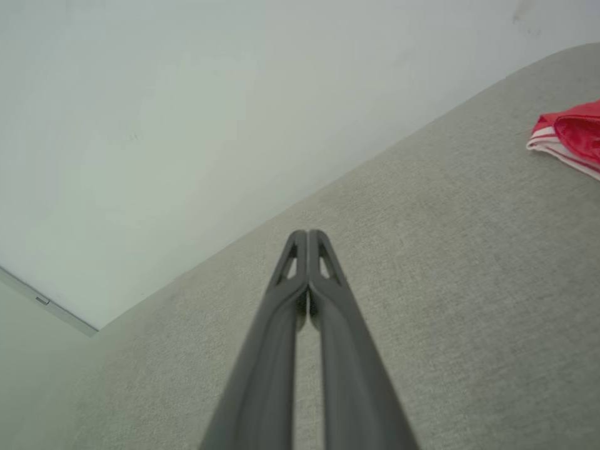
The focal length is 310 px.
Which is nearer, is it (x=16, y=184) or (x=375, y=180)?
(x=375, y=180)

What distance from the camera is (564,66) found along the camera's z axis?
1.119ft

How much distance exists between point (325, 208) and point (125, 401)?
34.2cm

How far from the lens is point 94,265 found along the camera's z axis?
88.1cm

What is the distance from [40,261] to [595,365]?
1.18 metres

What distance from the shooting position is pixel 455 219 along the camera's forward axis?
0.25 m

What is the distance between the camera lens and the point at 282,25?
0.54 metres

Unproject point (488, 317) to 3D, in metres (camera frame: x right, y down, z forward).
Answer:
(0.116, 0.057, 0.184)

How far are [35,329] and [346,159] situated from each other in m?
1.05

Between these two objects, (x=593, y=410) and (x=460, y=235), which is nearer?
(x=593, y=410)

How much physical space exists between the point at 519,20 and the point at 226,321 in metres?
0.69

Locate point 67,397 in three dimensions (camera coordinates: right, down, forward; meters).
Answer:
(-0.379, 0.280, 0.484)

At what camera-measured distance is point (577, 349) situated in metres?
0.15

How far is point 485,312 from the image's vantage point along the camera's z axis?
187 millimetres

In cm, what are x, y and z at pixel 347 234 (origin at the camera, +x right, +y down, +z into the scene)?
(5.1, 0.9, 33.1)

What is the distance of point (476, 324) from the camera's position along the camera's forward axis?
18.5 centimetres

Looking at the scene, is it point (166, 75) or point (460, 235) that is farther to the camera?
point (166, 75)

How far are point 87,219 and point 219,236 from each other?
0.35 metres

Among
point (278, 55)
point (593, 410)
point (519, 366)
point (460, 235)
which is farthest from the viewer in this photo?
point (278, 55)

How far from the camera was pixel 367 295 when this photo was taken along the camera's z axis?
0.25 m

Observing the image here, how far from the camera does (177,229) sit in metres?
0.79

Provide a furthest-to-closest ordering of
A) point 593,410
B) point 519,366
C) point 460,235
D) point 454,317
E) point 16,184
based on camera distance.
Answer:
1. point 16,184
2. point 460,235
3. point 454,317
4. point 519,366
5. point 593,410

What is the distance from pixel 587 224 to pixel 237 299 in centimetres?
32.9
